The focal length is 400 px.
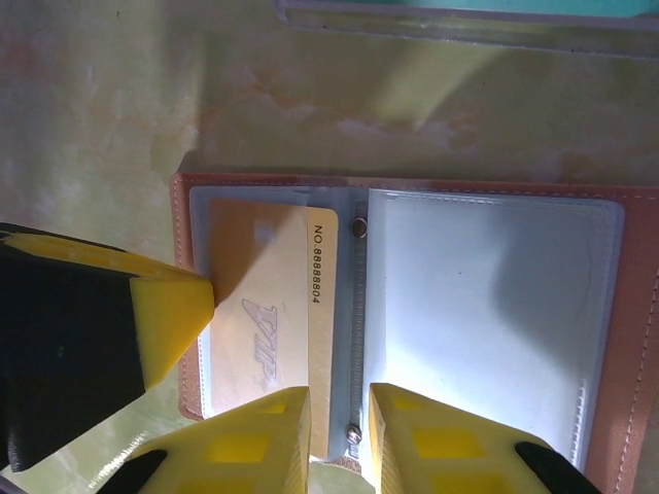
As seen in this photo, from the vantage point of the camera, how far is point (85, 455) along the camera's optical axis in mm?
235

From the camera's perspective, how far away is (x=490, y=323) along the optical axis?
0.378 feet

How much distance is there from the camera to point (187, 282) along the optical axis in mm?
132

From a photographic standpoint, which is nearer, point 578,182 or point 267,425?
point 267,425

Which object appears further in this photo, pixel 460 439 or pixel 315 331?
pixel 315 331

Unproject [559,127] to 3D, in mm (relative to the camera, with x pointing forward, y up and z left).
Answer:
(100, 30, -57)

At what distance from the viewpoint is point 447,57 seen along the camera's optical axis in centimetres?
10.8

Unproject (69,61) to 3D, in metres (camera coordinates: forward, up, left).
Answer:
(0.170, 0.080, 0.113)

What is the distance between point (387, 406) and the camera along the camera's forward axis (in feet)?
0.257

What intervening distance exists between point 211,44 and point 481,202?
0.346 feet

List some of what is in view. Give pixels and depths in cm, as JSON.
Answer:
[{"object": "tan credit card", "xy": [264, 268], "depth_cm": 13.4}, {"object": "brown card holder", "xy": [636, 340], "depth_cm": 10.3}]

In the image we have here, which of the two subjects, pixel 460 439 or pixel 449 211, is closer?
pixel 460 439

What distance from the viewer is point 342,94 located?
12.2 cm

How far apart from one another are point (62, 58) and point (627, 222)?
0.217m

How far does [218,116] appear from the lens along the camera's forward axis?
5.65 inches

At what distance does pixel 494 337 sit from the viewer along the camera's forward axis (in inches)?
4.55

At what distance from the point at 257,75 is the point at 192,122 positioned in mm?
34

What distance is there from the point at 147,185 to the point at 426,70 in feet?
0.390
